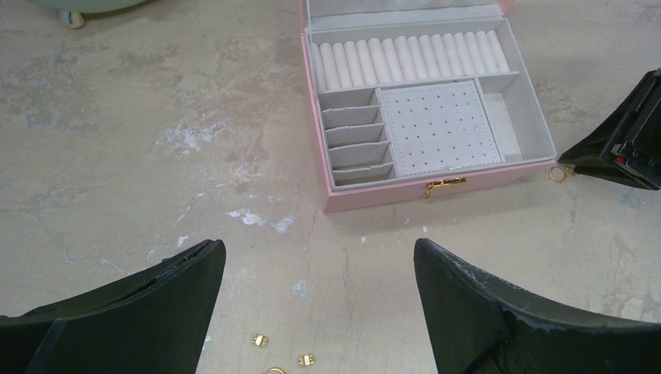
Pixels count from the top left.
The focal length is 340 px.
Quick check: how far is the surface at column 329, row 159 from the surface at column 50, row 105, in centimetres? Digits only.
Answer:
33
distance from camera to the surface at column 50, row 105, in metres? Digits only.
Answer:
0.37
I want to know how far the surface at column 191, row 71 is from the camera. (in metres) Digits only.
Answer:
0.40
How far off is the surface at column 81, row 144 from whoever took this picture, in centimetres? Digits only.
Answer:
36
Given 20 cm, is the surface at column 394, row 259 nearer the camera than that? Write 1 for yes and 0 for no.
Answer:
0
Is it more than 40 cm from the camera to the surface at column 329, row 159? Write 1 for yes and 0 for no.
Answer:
0
